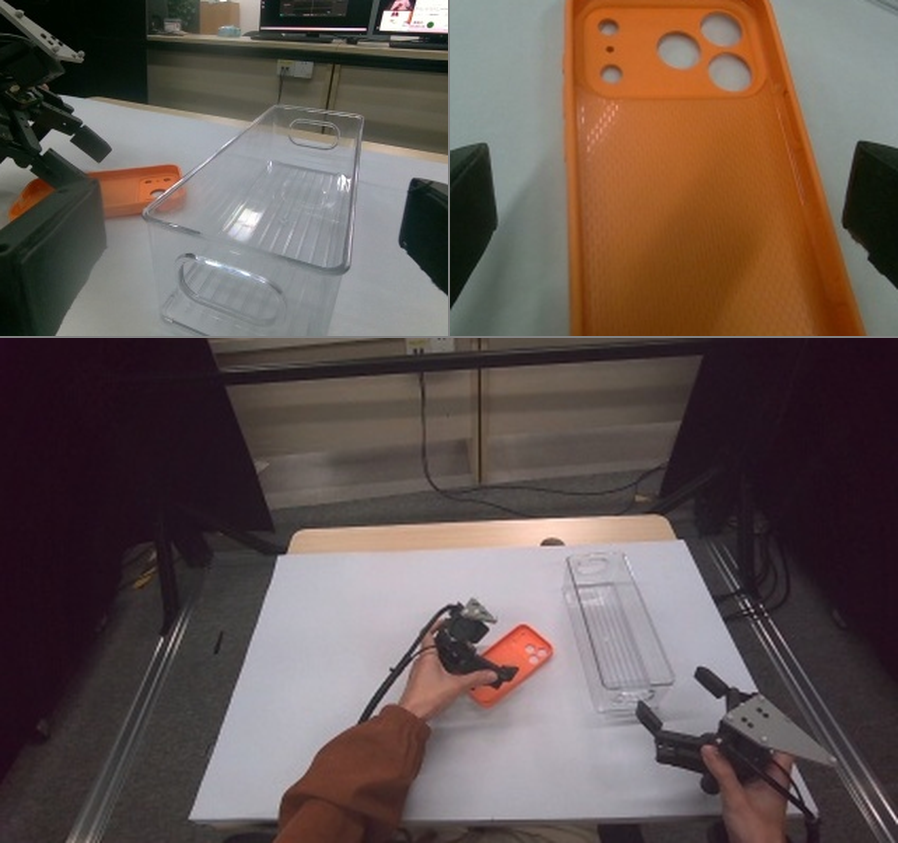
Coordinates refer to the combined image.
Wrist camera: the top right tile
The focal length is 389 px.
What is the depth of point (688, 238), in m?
0.12
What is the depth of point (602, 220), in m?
0.11
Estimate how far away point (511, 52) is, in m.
0.14
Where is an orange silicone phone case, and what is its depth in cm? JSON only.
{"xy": [690, 188], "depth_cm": 12.2}
